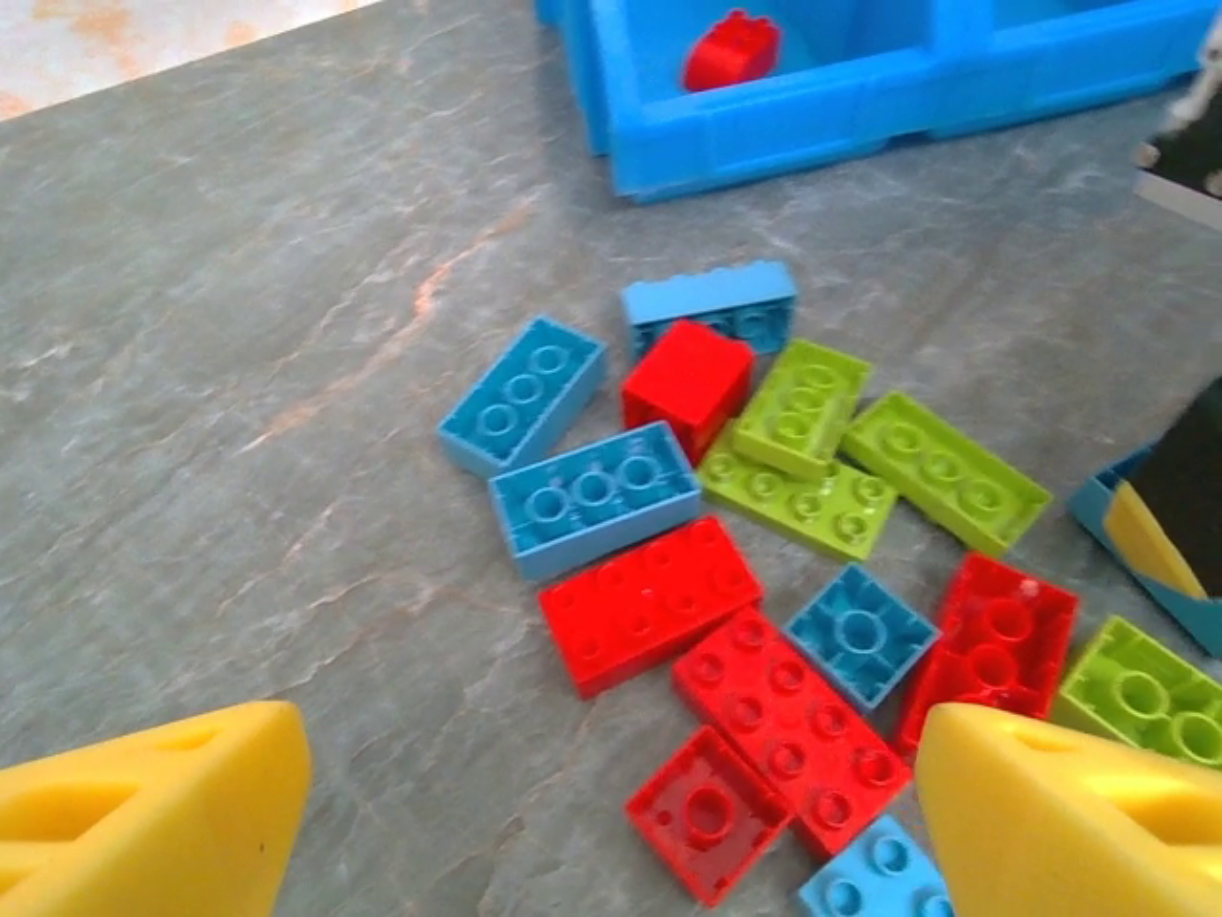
Prompt: Find the true width of the small blue studded brick at (527, 400). Answer in inches.
Response: 1.4 in

Prompt: Give the true size of the small blue studded brick at (527, 400) along its longest axis. Answer in inches.
Response: 2.6 in

Prompt: What's nearer the camera in this picture, the small red studded plastic brick at (745, 679) or the small blue studded brick at (527, 400)?
Response: The small red studded plastic brick

Prompt: How wide does the small red studded plastic brick at (745, 679) measure, in inches?
Response: 1.2 in

Prompt: For the log: distance between the small blue studded brick at (527, 400) and the small red studded plastic brick at (745, 679), in inches?
Response: 4.7 in

